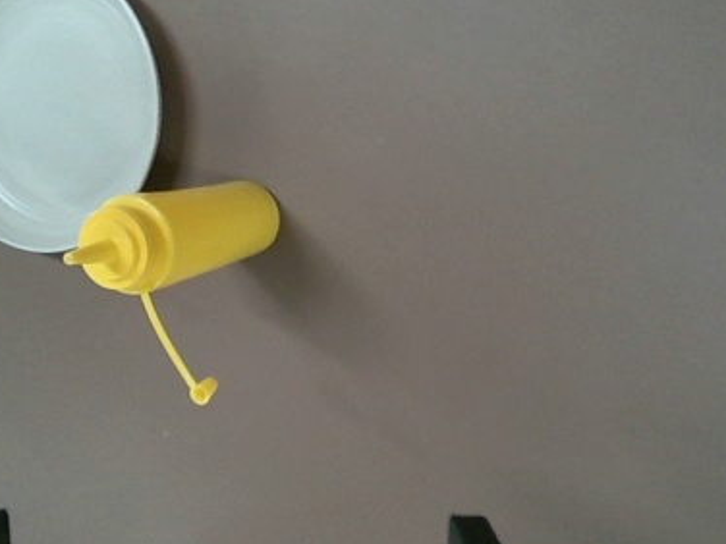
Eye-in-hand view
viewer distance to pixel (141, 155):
470 millimeters
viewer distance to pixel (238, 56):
451 millimeters
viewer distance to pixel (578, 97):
402 millimeters
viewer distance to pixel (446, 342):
444 millimeters
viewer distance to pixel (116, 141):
479 millimeters
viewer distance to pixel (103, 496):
543 millimeters
